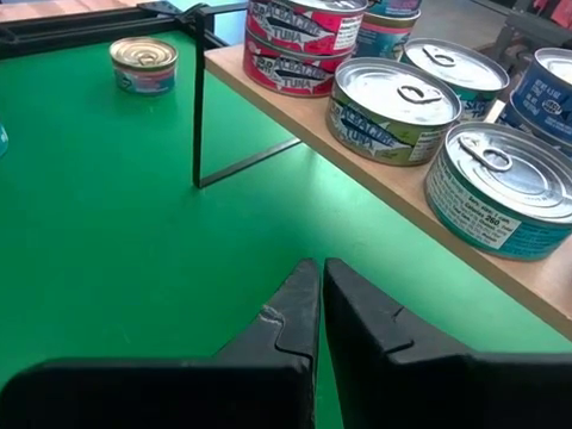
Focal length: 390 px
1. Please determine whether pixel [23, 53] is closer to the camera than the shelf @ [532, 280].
no
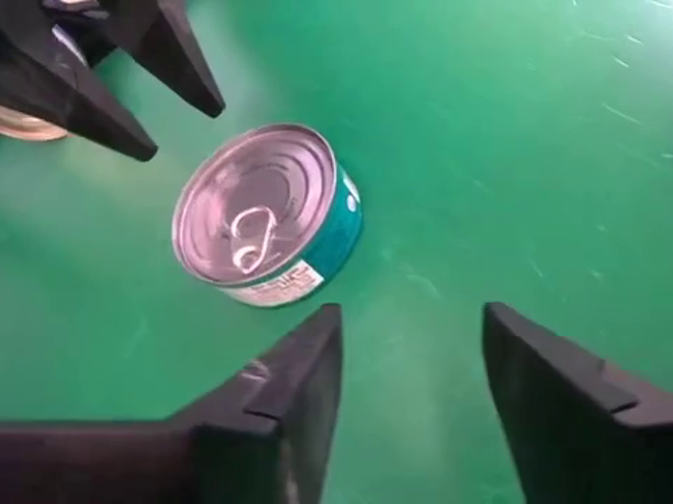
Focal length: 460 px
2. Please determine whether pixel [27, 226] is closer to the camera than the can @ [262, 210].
no
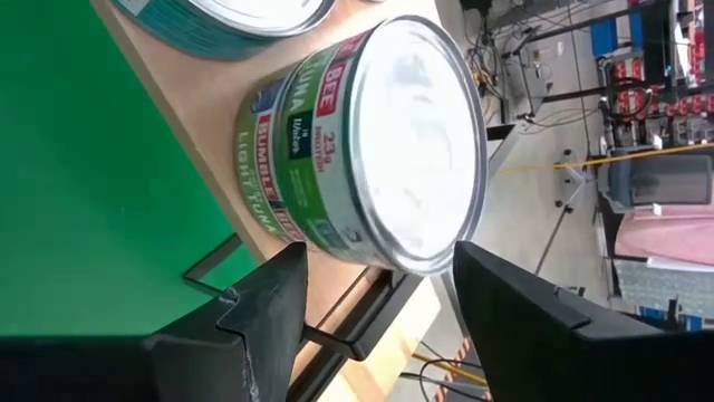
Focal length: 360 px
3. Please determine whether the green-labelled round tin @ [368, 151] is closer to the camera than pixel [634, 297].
yes
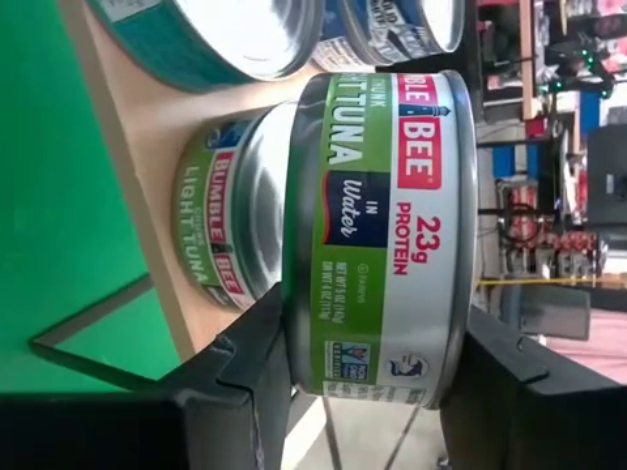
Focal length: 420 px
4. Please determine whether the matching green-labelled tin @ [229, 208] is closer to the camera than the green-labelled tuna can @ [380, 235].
no
